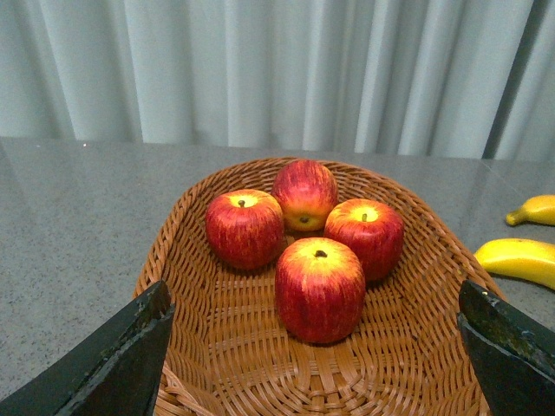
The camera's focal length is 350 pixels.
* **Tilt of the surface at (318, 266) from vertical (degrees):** 86 deg
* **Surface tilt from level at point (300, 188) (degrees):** 39 deg
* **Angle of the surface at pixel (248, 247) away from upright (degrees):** 0 deg
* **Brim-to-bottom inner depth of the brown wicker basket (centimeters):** 5.6 cm
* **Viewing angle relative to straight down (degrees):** 61 deg
